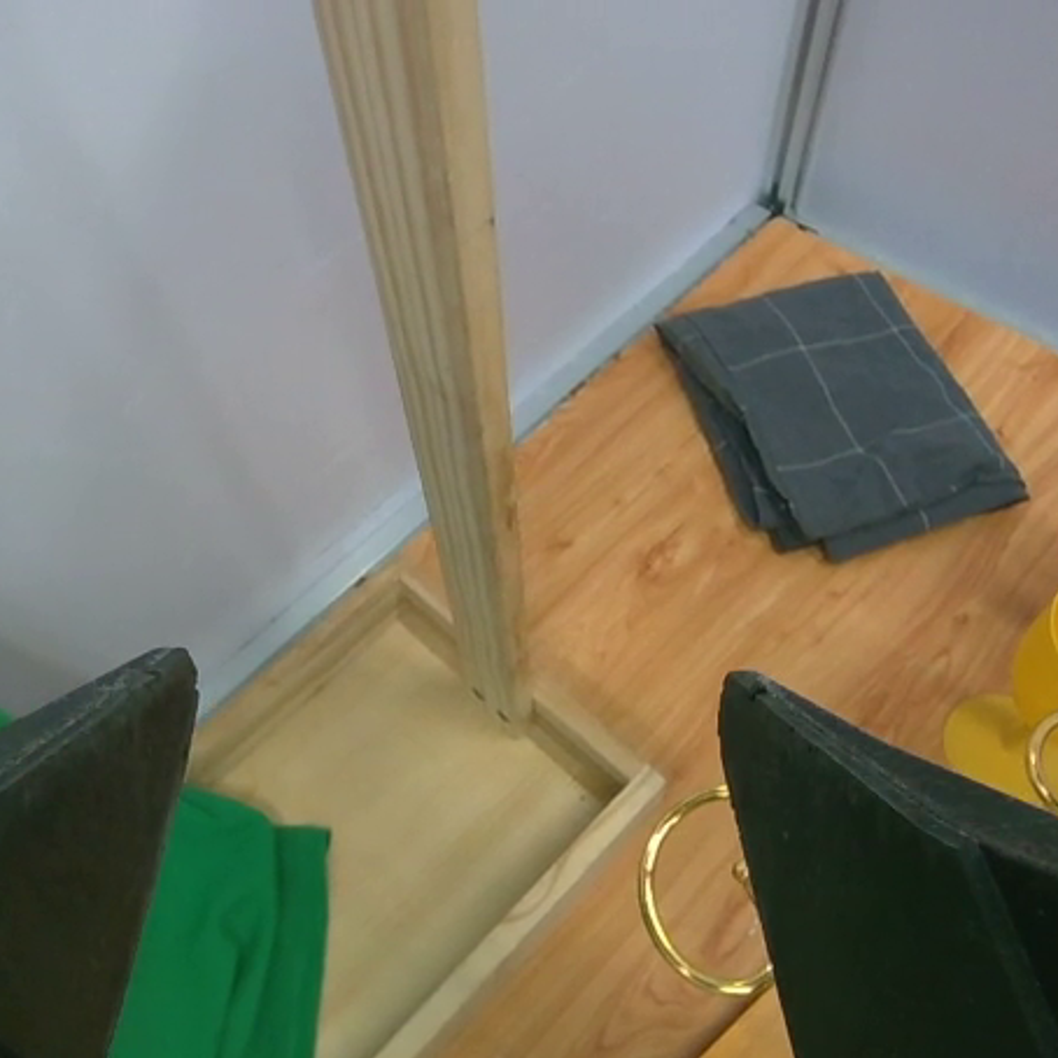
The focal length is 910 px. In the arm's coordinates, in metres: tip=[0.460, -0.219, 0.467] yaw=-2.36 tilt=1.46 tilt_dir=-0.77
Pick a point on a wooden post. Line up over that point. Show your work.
Wooden post: pixel (401, 57)
Going straight down, the gripper lands at: (565, 1027)
Offset right in the image: about -0.013 m
Offset up in the image: about 0.156 m
Image right, in the arm's axes = (cos(yaw), sin(yaw)) = (cos(-2.36), sin(-2.36)) = (-0.710, -0.704)
Image up, in the arm's axes = (-sin(yaw), cos(yaw)) = (0.704, -0.710)
Move = offset right * image right + offset up * image up = -0.013 * (-0.710, -0.704) + 0.156 * (0.704, -0.710) = (0.119, -0.102) m
New position = tip + move = (0.460, -0.219) + (0.119, -0.102) = (0.579, -0.321) m
Distance to move = sqrt(0.119^2 + (-0.102)^2) = 0.157 m
Lined up to begin with (within 0.02 m)? 0.157 >= 0.02, so no
